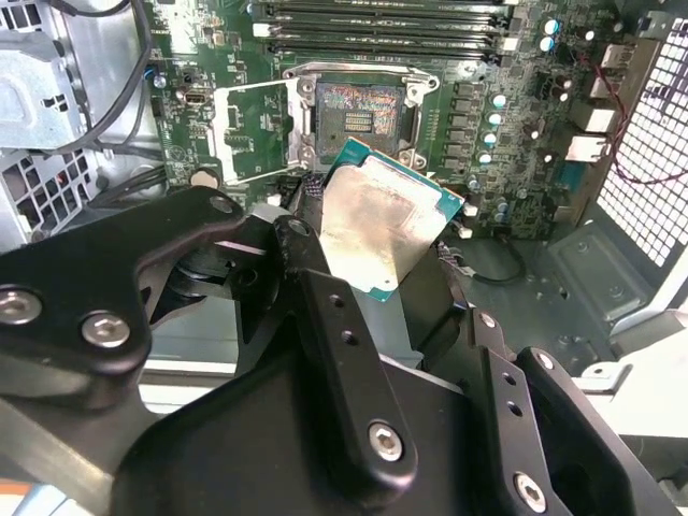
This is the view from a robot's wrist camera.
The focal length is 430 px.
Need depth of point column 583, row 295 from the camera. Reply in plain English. Roughly 25.7 cm.
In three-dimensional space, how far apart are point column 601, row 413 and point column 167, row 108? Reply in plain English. Roughly 33.2 cm in a straight line.
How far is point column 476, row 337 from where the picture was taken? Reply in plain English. It's about 10.6 cm away.
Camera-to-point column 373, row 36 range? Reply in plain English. Its depth is about 26.3 cm.
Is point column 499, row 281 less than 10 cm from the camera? no
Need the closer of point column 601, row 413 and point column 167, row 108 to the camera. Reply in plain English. Point column 601, row 413, by the look of it.
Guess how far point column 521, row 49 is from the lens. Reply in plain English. 26.7 cm from the camera.
